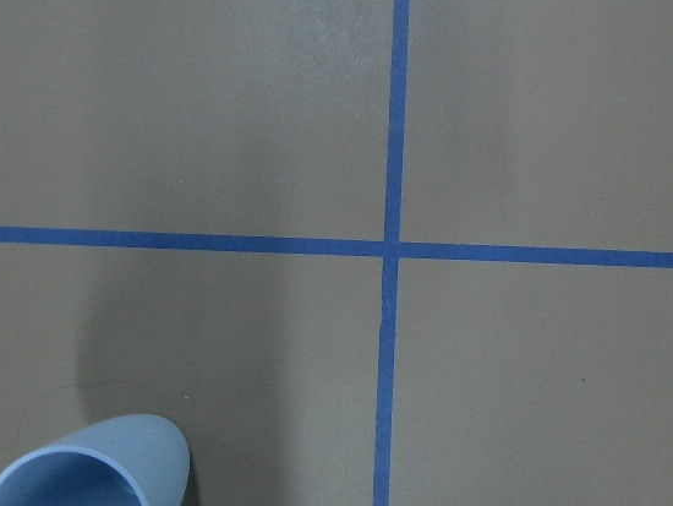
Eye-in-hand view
Who's farther from the camera here, point <465, 297> or point <20, 499>?
point <465, 297>
I'm checking: point <215, 411> further than 50 centimeters from the camera?
no
How far would I have to move to get from point <215, 411> to point <0, 436> in a straight line? In centimeters, please.
13.7
depth from camera for point <17, 0>
In centimeters, please.
36.4
